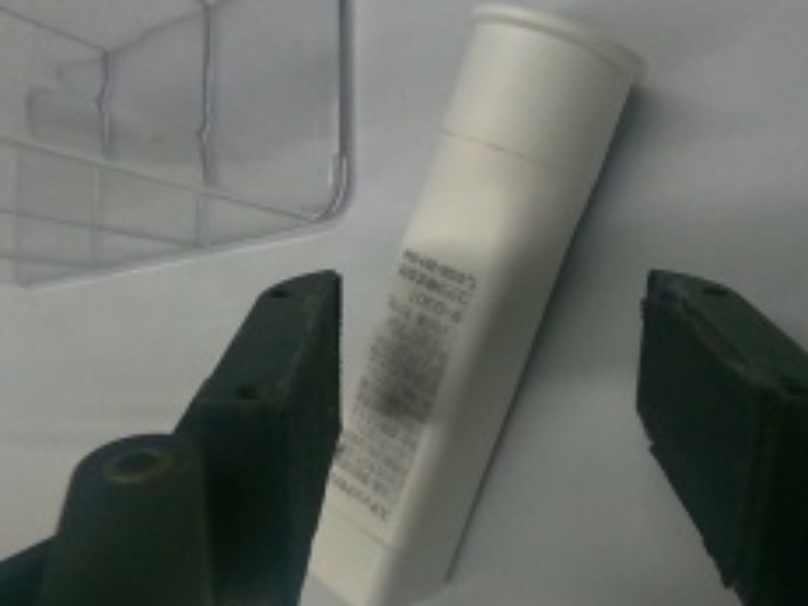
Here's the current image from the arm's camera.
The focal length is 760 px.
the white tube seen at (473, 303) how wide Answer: 2.4 centimetres
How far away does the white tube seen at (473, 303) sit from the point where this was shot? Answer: 11.1 centimetres
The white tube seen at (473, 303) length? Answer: 9.2 centimetres
